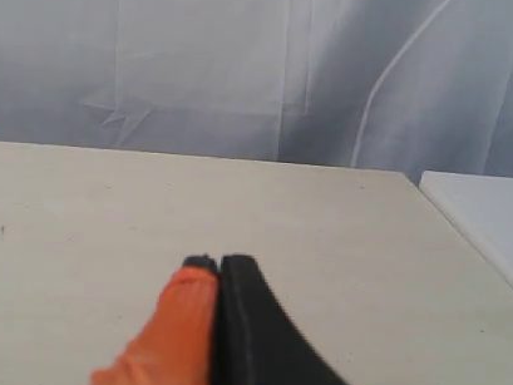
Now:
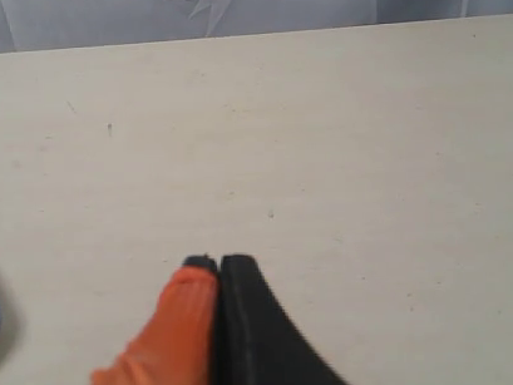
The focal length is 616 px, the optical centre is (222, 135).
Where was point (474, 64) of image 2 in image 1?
[360, 214]
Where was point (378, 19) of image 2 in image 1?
[278, 157]
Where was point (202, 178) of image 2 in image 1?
[92, 296]
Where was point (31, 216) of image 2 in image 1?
out of view
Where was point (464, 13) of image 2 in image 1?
[354, 164]
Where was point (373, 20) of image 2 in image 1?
[274, 158]
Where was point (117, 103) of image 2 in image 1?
[15, 204]
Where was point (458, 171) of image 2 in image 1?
[337, 317]
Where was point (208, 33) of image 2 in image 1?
[118, 143]
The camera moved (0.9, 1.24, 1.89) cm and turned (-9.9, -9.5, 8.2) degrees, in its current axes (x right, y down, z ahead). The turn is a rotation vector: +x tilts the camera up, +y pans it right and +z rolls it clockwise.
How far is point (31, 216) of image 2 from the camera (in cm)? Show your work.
Same point in image 1: out of view, so can't triangulate
Depth by eye ≈ 43.5 cm
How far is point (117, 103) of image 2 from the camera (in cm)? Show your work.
Same point in image 1: (15, 204)
Lens distortion: small
With the camera's turn undone = (15, 204) rotated by (9.9, 9.5, -8.2) degrees = (128, 117)
Disparity in y = 117 − 103 = 14 px
Pixels from centre = 117 − 135 = -18 px
Depth = (focal length × move down − pixels from centre × move ahead) ÷ disparity = (616 × 1.24 − (-18) × 1.89) ÷ 14 = (763.84 − (-34.02)) ÷ 14 = 797.86 ÷ 14 = 57.0 cm
